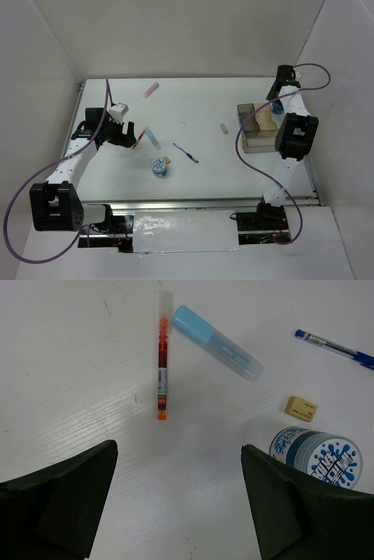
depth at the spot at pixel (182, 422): 27 cm
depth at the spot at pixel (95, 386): 25 cm
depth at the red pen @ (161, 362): 25 cm
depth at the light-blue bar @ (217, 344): 25 cm
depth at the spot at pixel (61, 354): 24 cm
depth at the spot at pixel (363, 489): 31 cm
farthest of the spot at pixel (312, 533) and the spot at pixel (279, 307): the spot at pixel (279, 307)
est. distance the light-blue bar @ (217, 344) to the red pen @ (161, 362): 6 cm
